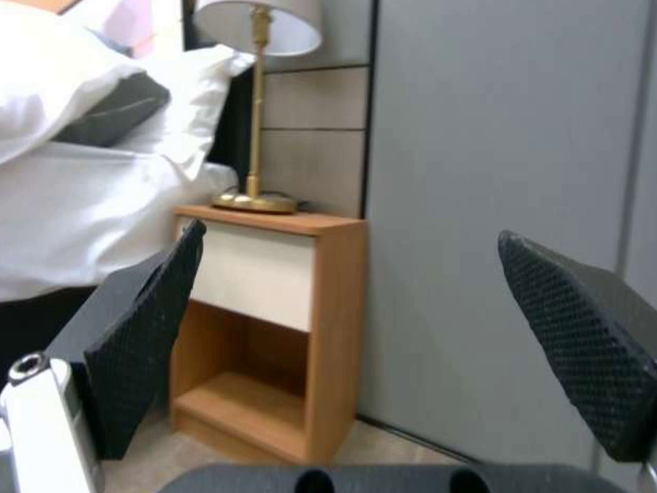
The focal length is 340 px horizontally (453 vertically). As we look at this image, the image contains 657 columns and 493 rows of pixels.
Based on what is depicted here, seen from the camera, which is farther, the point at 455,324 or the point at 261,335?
the point at 261,335

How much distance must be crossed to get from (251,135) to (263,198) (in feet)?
1.035

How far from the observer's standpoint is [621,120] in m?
0.652

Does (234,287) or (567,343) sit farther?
(234,287)

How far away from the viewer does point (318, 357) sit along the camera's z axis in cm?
67.8

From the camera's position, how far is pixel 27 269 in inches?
22.51

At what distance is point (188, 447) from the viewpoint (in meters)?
0.770

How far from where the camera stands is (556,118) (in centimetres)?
70.1

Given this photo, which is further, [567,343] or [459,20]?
[459,20]

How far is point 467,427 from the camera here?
0.819m

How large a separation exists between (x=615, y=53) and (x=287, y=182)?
2.526 ft

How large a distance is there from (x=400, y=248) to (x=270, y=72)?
0.548 m

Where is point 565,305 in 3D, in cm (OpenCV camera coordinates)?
(6.3, 1.2, 9.2)

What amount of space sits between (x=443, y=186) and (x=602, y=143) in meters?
0.305

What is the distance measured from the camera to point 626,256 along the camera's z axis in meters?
0.659

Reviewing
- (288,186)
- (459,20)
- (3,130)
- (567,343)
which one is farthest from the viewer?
(288,186)

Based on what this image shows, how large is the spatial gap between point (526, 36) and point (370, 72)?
1.140 ft

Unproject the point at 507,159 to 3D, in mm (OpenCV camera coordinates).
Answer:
(390, -142, 748)

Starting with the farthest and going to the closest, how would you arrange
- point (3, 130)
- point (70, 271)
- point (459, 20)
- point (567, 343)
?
1. point (459, 20)
2. point (70, 271)
3. point (3, 130)
4. point (567, 343)

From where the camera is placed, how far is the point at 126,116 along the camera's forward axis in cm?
82.1

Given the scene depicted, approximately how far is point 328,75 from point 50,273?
709mm

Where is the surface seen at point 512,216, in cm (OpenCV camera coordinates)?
(40.1, -5.0, 74.9)

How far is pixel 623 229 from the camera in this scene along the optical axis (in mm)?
660
